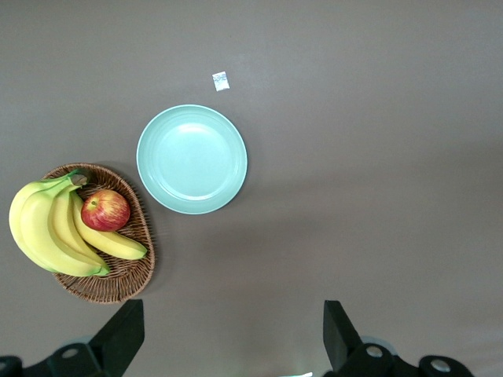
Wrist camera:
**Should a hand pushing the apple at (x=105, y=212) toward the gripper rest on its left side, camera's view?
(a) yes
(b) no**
(a) yes

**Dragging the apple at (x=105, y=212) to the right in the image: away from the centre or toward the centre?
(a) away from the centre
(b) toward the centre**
(b) toward the centre

